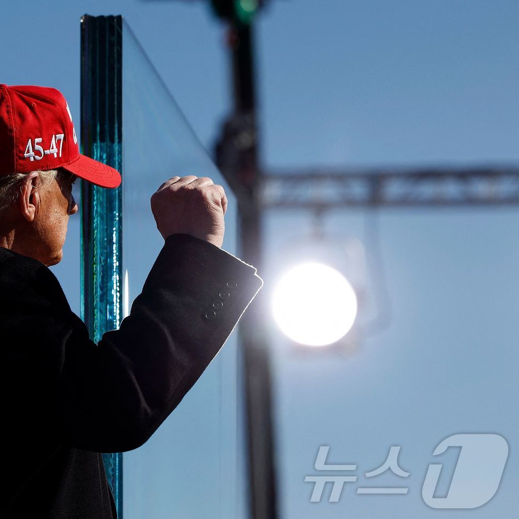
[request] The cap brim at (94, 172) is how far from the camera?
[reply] 1.660 m
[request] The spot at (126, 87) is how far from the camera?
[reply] 1.766 m
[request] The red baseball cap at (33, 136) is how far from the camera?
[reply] 1.604 m
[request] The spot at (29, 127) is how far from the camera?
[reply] 1.596 m
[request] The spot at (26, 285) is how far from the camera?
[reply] 1.475 m
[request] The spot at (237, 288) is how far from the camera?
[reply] 1.541 m
